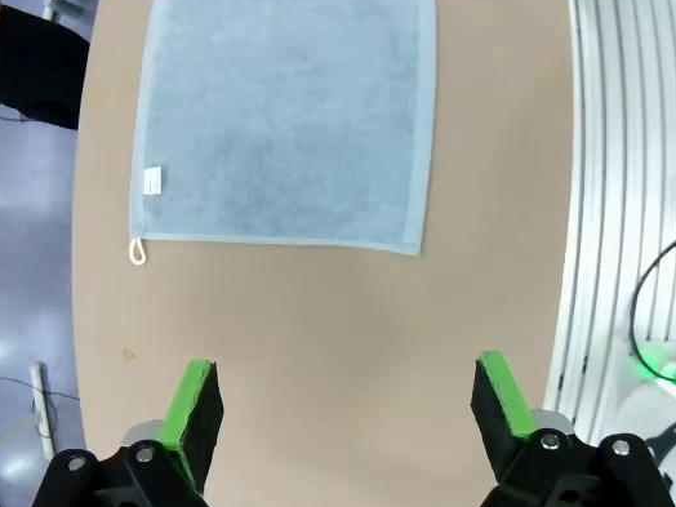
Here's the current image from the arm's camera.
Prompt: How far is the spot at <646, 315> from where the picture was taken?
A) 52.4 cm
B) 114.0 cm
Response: A)

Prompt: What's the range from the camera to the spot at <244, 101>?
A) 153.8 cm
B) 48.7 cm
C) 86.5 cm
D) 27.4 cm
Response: B)

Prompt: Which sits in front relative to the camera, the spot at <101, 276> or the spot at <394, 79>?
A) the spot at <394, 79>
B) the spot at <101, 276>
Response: A)

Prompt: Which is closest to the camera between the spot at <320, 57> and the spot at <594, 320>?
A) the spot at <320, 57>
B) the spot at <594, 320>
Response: A)

